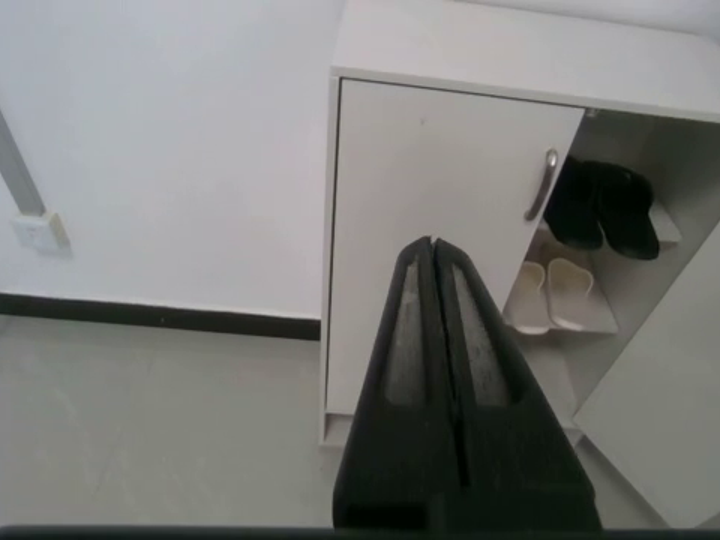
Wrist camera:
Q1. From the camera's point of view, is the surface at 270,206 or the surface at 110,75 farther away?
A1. The surface at 270,206 is more distant.

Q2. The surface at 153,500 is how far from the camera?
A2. 1.040m.

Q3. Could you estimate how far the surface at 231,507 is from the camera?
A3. Depth: 1.037m.

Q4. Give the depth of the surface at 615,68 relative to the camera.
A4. 0.600m, roughly.

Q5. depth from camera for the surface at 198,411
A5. 1.170m or so.

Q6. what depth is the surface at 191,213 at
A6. Approximately 1.062m.

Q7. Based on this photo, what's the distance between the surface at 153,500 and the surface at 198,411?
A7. Approximately 0.203m.

